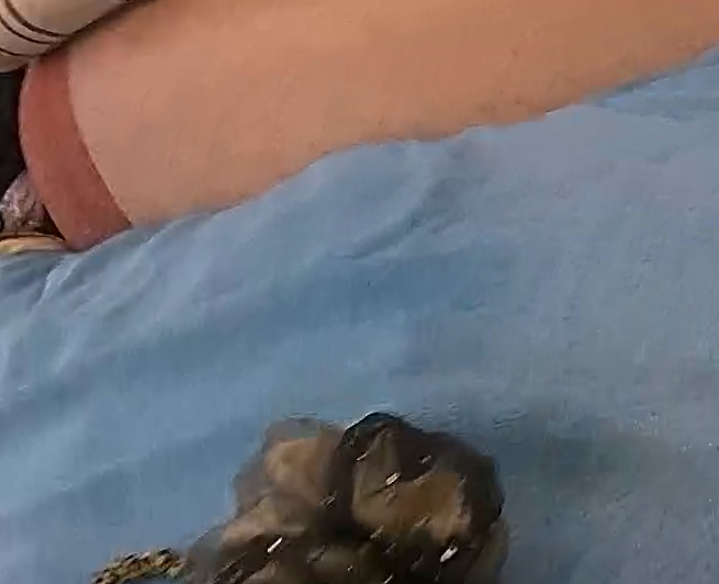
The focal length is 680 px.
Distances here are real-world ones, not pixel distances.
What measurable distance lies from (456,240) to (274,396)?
4.59 inches

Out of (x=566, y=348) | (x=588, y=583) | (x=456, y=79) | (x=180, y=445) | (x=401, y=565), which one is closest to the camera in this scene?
(x=401, y=565)

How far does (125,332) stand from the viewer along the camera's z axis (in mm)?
384

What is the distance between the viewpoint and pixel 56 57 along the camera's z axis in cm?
52.4

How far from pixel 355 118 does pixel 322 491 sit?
362 mm

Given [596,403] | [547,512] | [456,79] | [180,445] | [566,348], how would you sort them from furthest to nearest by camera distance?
[456,79] → [180,445] → [566,348] → [596,403] → [547,512]

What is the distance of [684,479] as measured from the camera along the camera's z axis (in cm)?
18.7

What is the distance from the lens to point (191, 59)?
1.598ft

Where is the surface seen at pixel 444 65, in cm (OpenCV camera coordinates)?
(5.7, -16.5, 46.3)

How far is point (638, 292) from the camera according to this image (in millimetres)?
258

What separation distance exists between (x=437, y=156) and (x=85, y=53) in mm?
314

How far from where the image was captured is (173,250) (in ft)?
1.519

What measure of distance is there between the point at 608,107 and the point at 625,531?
0.308 metres

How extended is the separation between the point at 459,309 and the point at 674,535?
0.450ft

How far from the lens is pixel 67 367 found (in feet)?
1.209

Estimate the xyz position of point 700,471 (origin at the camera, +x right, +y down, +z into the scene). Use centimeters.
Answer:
(10.7, 5.3, 18.6)

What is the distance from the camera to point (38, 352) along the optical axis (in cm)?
41.6

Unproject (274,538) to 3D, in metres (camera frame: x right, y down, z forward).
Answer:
(-0.023, 0.064, 0.168)

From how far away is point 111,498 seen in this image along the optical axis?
271 millimetres

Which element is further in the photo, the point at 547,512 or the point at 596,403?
the point at 596,403

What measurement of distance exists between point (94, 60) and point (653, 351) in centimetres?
47.7

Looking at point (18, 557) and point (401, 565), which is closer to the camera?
point (401, 565)

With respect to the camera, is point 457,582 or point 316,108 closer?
point 457,582
